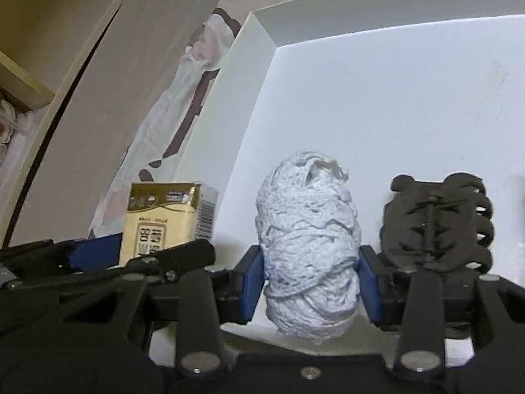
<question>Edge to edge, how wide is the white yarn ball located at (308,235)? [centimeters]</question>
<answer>3.5 cm.</answer>
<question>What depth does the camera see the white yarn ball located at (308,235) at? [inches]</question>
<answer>5.1 in.</answer>
